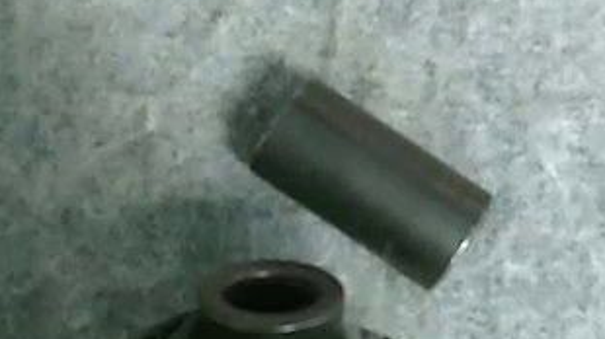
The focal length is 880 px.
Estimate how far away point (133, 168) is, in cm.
13.7
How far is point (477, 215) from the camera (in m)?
0.126
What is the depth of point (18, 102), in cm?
13.9
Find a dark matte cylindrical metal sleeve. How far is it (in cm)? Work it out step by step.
Location: (336, 158)
Edges: (275, 119), (464, 245)
Size in pixels = sqrt((464 - 275)^2 + (245 - 119)^2) = 227 px
True size ≈ 3.2 cm
Depth = focal length * true size / size in pixels = 880 * 3.2 / 227 = 12.4 cm
